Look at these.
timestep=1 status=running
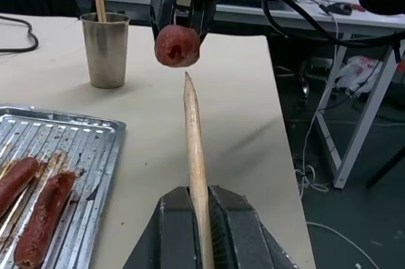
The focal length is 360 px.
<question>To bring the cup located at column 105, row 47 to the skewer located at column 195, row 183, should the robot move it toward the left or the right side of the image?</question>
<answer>right</answer>
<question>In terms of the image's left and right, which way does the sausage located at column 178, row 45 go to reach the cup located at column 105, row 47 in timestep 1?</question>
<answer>left</answer>
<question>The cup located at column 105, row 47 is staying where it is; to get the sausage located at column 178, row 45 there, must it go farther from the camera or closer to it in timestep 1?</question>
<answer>farther</answer>
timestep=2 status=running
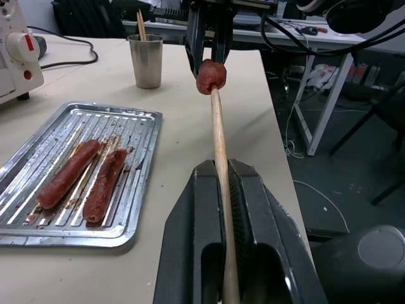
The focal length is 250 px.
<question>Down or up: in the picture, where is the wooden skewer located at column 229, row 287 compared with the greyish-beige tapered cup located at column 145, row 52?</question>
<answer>down</answer>
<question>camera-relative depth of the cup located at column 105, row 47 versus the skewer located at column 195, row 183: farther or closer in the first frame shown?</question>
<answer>farther</answer>
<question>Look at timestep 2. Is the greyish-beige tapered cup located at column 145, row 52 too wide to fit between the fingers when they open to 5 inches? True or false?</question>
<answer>false</answer>
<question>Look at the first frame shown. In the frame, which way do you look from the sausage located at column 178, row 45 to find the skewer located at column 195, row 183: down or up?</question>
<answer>down</answer>
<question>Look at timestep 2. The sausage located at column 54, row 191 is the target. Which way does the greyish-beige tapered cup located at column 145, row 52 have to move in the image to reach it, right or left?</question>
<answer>left</answer>
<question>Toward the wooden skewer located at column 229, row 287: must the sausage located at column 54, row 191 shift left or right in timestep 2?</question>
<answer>right</answer>
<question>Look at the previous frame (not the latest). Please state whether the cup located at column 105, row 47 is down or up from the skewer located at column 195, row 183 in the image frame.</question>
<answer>up</answer>
